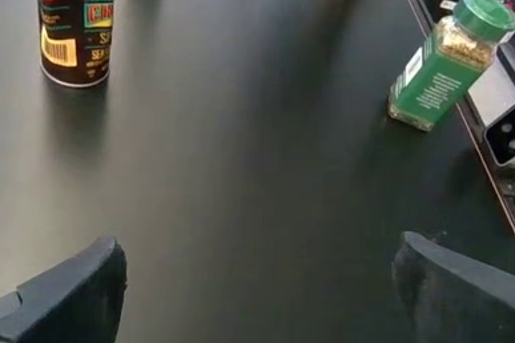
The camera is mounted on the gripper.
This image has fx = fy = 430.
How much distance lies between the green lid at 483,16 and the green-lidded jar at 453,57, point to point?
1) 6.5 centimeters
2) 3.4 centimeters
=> 2
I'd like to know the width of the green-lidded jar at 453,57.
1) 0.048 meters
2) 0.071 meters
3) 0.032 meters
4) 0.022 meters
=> 1
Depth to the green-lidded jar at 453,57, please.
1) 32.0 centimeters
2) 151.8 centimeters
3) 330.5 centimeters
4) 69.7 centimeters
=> 1
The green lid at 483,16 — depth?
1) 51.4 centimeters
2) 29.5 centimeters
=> 2
